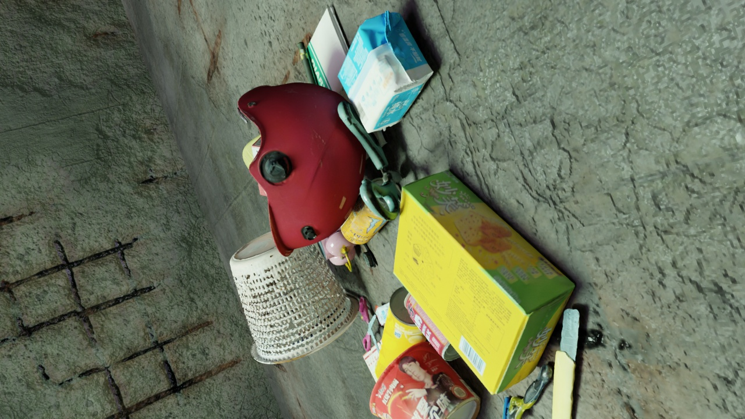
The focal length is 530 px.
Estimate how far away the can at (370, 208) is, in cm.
80.8
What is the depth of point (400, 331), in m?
0.81
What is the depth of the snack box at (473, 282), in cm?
61.0
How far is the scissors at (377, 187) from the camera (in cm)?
66.5
